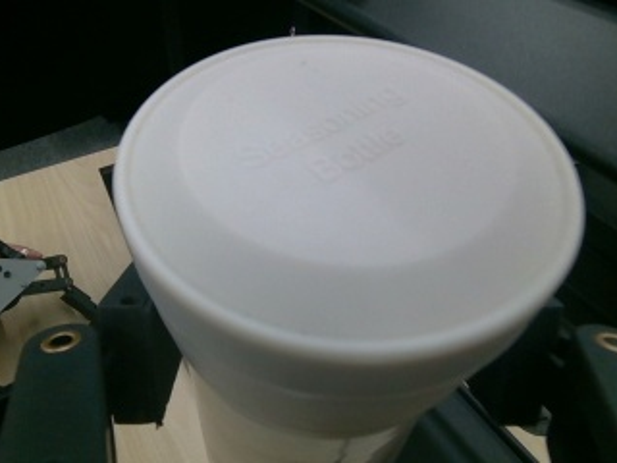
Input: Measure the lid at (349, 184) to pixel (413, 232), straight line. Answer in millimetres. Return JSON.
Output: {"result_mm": 11}
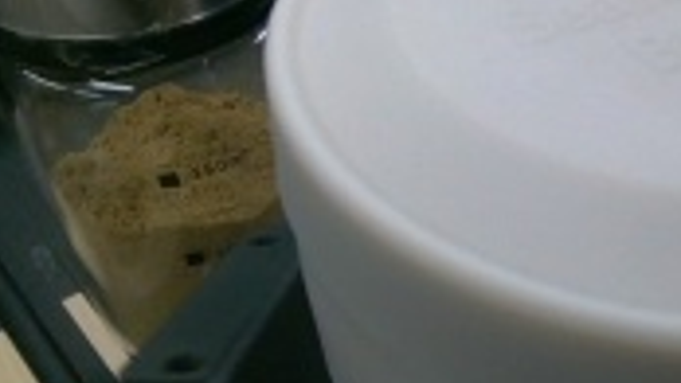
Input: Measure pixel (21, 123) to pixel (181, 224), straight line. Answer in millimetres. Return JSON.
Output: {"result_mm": 35}
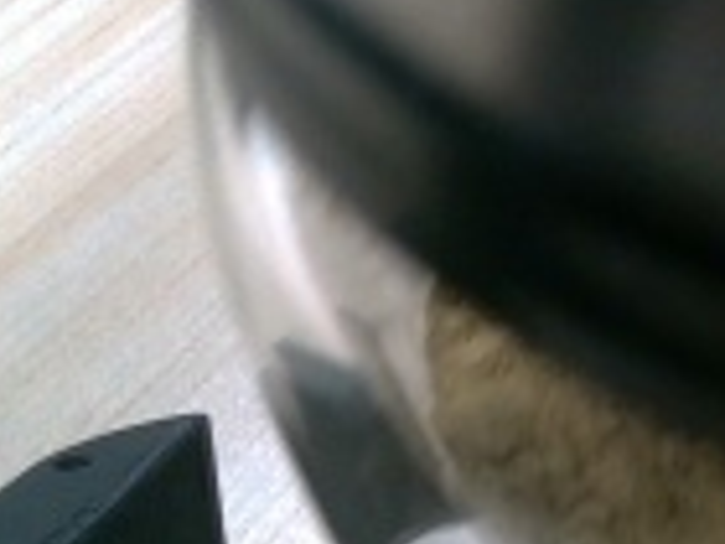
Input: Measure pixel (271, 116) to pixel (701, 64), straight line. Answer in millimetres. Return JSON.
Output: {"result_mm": 60}
